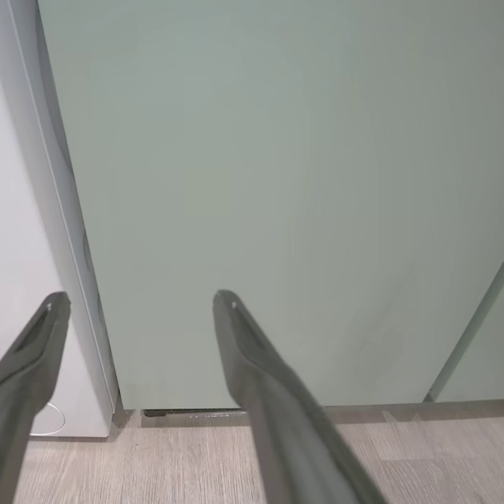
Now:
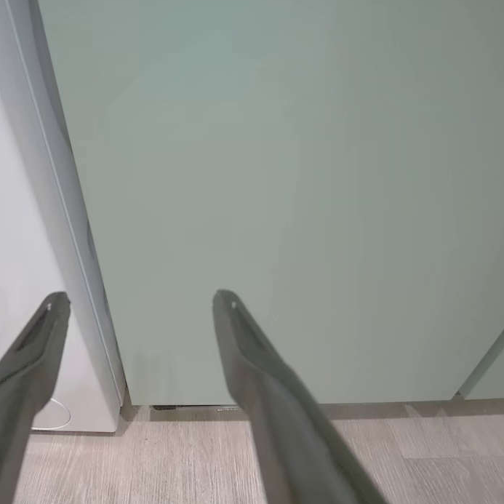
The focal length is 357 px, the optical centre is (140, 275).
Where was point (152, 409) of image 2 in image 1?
[143, 416]
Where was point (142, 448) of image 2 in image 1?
[133, 453]
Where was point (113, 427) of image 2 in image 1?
[105, 432]
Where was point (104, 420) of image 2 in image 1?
[97, 425]
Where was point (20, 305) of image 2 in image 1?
[22, 309]
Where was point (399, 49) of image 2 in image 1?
[347, 88]
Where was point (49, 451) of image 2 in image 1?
[44, 456]
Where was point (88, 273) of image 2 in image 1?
[84, 281]
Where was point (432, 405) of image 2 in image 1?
[407, 409]
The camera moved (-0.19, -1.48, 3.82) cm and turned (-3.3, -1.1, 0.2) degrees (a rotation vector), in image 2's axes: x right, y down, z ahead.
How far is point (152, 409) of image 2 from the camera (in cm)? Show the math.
Same point in image 1: (143, 416)
Lens distortion: small
With the camera's turn undone = (143, 416) rotated by (3.3, 1.1, -0.2) degrees = (150, 393)
Disparity in y = 393 − 409 = -16 px
Pixels from centre = 393 − 275 = 118 px
Depth = (focal length × move down − pixels from centre × move ahead) / disparity = (357 × (-1.48) − 118 × 3.82) / (-16) = (-528.36 − 450.76) / (-16) = -979.12 / (-16) = 61.2 cm
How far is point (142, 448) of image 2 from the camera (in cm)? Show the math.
Same point in image 1: (133, 453)
Lens distortion: small
With the camera's turn undone = (133, 453) rotated by (3.3, 1.1, -0.2) degrees = (141, 428)
Disparity in y = 428 − 448 = -20 px
Pixels from centre = 428 − 275 = 153 px
Depth = (focal length × move down − pixels from centre × move ahead) / disparity = (357 × (-1.48) − 153 × 3.82) / (-20) = (-528.36 − 584.46) / (-20) = -1112.82 / (-20) = 55.6 cm
